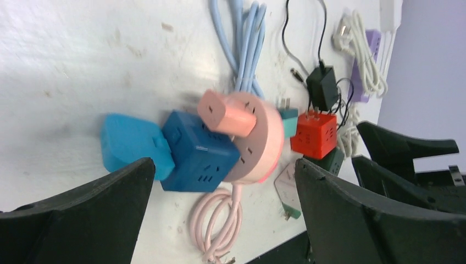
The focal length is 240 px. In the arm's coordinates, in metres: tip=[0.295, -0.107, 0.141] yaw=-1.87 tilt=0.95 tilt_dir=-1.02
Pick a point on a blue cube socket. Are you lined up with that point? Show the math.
Blue cube socket: at (204, 150)
Spot straight below the gripper: (159, 136)
Gap right in the picture: about 0.025 m
Gap up in the picture: about -0.010 m
Picture right, in the arm's axes = (cos(yaw), sin(yaw)) = (cos(-1.87), sin(-1.87)) = (-0.295, -0.956)
Picture up, in the arm's axes = (-sin(yaw), cos(yaw)) = (0.956, -0.295)
Move = gap right * picture right + gap up * picture up = 0.025 * (-0.295, -0.956) + (-0.010) * (0.956, -0.295) = (-0.017, -0.021) m
Target = tip + move = (0.295, -0.107) + (-0.017, -0.021) = (0.278, -0.128) m
Distance to move = sqrt((-0.017)^2 + (-0.021)^2) = 0.027 m
Lined up (within 0.02 m)? 0.027 >= 0.02, so no
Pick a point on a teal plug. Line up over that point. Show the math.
Teal plug: at (288, 113)
Spot straight below the gripper: (159, 136)
Gap right in the picture: about 0.219 m
Gap up in the picture: about -0.001 m
Picture right, in the arm's axes = (cos(yaw), sin(yaw)) = (cos(-1.87), sin(-1.87)) = (-0.295, -0.956)
Picture up, in the arm's axes = (-sin(yaw), cos(yaw)) = (0.956, -0.295)
Move = gap right * picture right + gap up * picture up = 0.219 * (-0.295, -0.956) + (-0.001) * (0.956, -0.295) = (-0.066, -0.209) m
Target = tip + move = (0.295, -0.107) + (-0.066, -0.209) = (0.229, -0.316) m
Distance to move = sqrt((-0.066)^2 + (-0.209)^2) = 0.219 m
Lined up before moving (within 0.02 m)? 0.219 >= 0.02, so no
